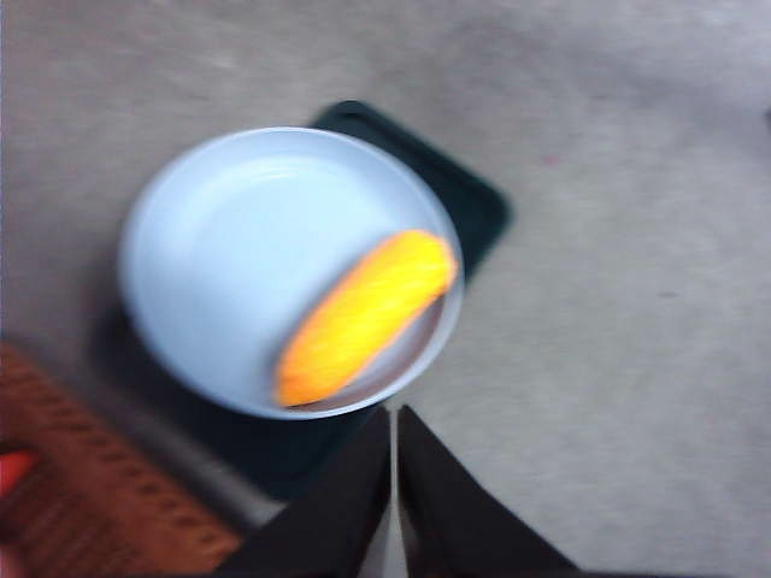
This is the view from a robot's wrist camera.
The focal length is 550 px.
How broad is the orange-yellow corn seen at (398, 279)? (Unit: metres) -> Approx. 0.044 metres
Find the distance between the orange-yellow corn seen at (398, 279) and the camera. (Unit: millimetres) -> Approx. 309 millimetres
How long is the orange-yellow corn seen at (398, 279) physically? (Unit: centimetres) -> Approx. 12.9 centimetres
